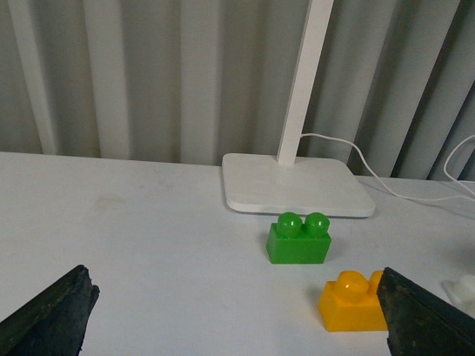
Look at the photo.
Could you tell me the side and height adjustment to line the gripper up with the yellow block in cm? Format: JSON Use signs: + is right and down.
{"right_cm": 12.5, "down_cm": 15.9}

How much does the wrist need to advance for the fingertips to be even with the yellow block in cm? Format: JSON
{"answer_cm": 14.8}

